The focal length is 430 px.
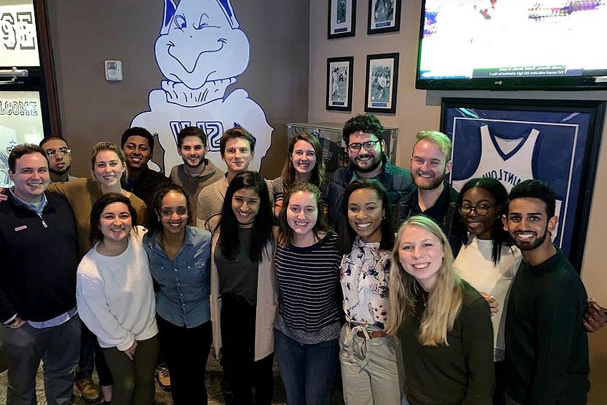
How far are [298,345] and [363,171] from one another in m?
0.93

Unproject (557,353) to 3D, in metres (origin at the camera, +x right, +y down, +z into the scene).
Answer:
(0.82, 0.48, 1.41)

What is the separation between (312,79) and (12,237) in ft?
8.67

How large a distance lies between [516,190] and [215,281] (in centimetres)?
132

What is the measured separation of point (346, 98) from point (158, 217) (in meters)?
2.02

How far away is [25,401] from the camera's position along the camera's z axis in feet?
6.86

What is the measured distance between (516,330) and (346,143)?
1.19m

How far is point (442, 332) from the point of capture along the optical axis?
141cm

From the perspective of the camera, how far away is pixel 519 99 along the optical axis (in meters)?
2.42

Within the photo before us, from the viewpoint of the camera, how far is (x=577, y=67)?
84.4 inches

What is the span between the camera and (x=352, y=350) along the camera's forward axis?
1.78m

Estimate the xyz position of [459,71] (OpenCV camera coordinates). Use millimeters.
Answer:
(926, -780, 2590)

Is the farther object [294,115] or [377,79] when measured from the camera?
[294,115]

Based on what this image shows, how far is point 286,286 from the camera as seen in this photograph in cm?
189

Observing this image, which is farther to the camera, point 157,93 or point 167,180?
point 157,93

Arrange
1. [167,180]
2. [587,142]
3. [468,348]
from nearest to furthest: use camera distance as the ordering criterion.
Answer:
[468,348]
[587,142]
[167,180]

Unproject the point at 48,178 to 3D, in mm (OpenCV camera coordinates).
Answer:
(-1220, -113, 2011)

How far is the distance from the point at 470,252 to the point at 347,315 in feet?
1.83

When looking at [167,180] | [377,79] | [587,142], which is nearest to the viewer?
[587,142]

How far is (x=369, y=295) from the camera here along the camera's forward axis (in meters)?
1.73

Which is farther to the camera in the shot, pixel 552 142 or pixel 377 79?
pixel 377 79

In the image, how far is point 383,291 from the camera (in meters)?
1.72

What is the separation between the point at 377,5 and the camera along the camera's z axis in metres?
3.10
